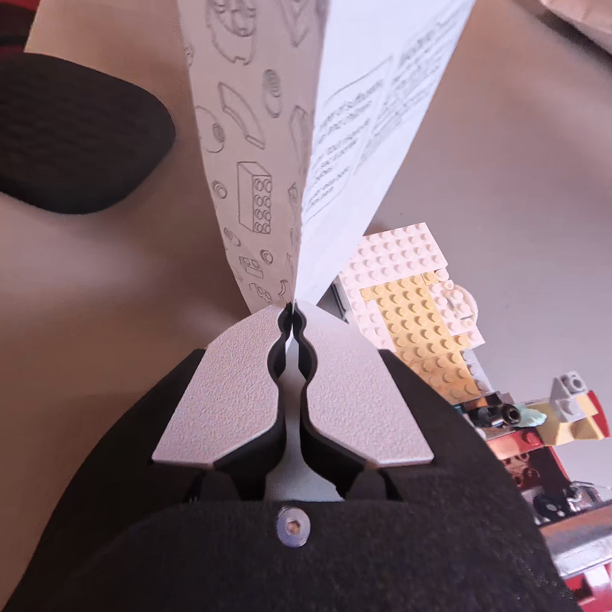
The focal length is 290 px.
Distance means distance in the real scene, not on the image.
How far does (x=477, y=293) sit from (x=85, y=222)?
27.3cm

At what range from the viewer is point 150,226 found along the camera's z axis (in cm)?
20.7

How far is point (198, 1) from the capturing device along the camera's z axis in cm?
6.7

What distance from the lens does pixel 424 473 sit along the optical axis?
0.200ft

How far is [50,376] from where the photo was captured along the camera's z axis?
16.0 cm

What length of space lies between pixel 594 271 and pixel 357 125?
21.8cm

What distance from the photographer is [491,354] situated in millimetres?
179

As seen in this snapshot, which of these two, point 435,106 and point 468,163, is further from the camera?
point 435,106

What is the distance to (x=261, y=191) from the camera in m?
0.094

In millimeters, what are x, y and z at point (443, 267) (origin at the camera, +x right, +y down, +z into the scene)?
(80, -22, 177)

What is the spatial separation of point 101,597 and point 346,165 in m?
0.110

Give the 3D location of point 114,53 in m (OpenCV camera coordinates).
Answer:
(-0.184, -0.240, 0.287)

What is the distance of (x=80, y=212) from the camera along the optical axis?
0.207m

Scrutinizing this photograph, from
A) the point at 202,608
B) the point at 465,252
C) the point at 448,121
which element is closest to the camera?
the point at 202,608

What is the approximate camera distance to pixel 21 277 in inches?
7.28

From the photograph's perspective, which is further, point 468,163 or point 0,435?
point 468,163

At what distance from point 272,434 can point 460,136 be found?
0.288 m

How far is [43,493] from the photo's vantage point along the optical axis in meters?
0.136

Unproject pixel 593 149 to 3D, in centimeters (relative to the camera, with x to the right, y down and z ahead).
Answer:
(23.2, -12.5, 25.6)

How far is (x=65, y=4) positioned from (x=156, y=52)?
137 millimetres

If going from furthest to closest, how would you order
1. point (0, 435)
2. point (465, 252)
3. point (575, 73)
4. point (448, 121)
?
point (575, 73)
point (448, 121)
point (465, 252)
point (0, 435)

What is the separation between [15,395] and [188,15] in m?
0.198

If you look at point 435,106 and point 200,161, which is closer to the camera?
point 200,161
